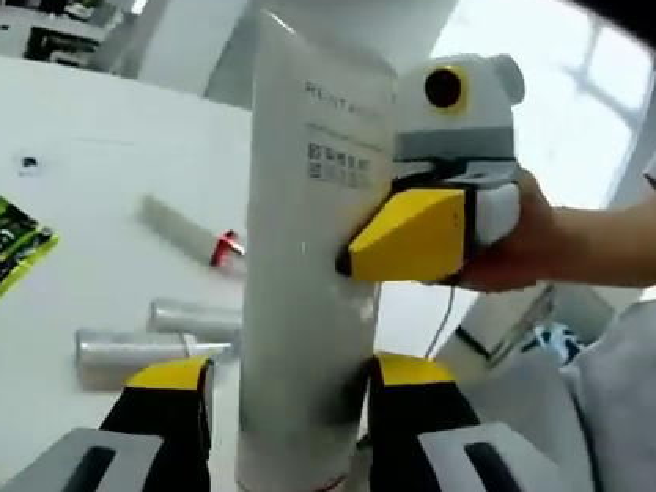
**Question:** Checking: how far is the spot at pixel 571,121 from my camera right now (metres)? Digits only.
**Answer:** 1.708

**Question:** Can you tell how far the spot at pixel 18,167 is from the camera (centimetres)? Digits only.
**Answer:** 27.5

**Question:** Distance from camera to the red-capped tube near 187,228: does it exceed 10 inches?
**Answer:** Yes.

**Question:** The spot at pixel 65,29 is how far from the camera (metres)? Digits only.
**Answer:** 1.395

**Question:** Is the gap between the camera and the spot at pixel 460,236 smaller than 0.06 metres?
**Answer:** No.

